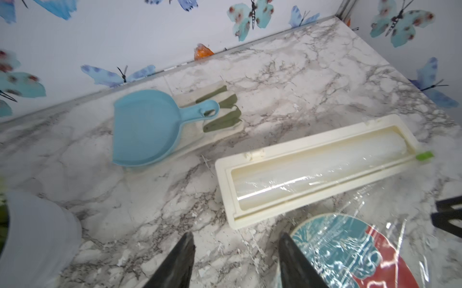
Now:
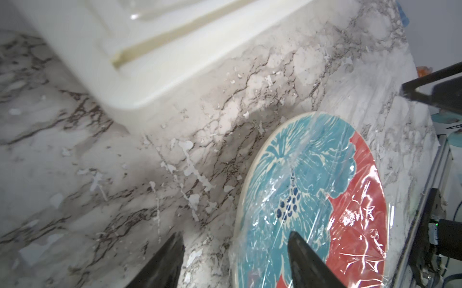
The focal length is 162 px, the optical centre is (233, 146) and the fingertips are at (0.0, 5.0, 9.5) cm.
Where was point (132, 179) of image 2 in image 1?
[231, 247]
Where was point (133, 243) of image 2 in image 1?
[231, 277]
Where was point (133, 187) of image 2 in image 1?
[231, 250]
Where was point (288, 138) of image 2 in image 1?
[308, 230]
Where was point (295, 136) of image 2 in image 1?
[313, 230]
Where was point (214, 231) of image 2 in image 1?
[267, 282]
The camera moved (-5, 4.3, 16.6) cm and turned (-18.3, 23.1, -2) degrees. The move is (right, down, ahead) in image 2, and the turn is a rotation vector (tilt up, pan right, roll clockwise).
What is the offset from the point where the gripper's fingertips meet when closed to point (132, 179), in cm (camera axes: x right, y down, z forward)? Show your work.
Match in image 1: (231, 247)
Lens distortion: small
Corrected for the turn = (231, 247) rotated by (18.3, -23.1, 2) degrees = (163, 189)
Disparity in x = 163 - 132 = 31 px
Pixels from centre = 163 - 233 = -70 px
Depth = (focal length · move right - pixels from centre · move ahead) / disparity = (162 · (-5) - (-70) · 16.6) / 31 = (-810 - (-1162)) / 31 = 352 / 31 = 11.4 cm
Right of the camera ≈ -7.1 cm
Down from the camera ≈ 2.1 cm
Offset = (right, down, depth) - fingertips = (-7.1, 2.1, 11.4) - (0.0, 5.0, 9.5) = (-7.1, -2.9, 1.9) cm
Between the fingers? no
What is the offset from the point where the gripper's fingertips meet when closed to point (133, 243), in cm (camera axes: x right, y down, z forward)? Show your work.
Match in image 1: (231, 277)
Lens distortion: small
Corrected for the turn = (231, 277) rotated by (18.3, -23.1, 2) degrees = (164, 213)
Disparity in x = 164 - 133 = 31 px
Pixels from centre = 164 - 233 = -69 px
Depth = (focal length · move right - pixels from centre · move ahead) / disparity = (162 · (-5) - (-69) · 16.6) / 31 = (-810 - (-1145.4)) / 31 = 335.4 / 31 = 10.8 cm
Right of the camera ≈ -6.7 cm
Down from the camera ≈ 6.1 cm
Offset = (right, down, depth) - fingertips = (-6.7, 6.1, 10.8) - (0.0, 5.0, 9.5) = (-6.7, 1.1, 1.3) cm
Between the fingers? no
